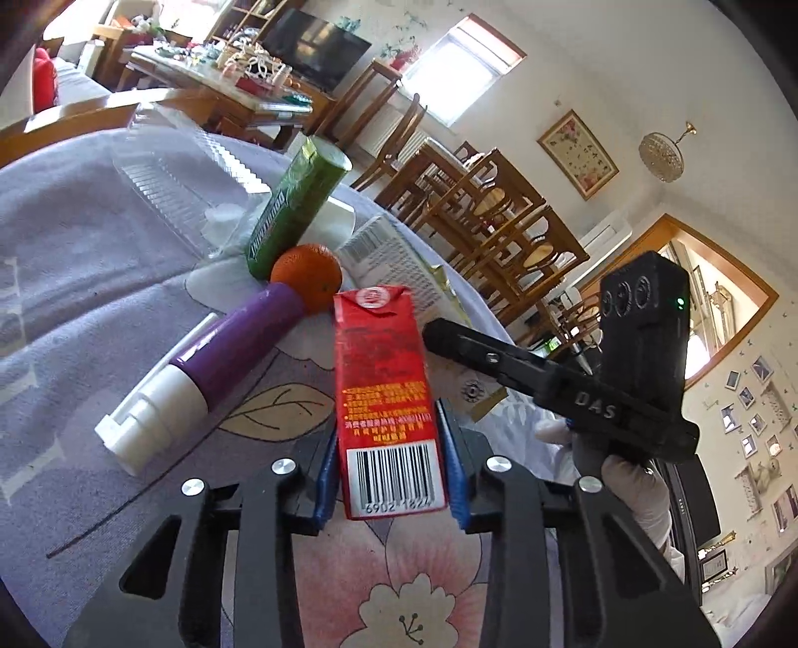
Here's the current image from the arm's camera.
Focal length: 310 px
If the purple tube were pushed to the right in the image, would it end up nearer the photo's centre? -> yes
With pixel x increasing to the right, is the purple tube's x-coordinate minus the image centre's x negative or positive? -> negative
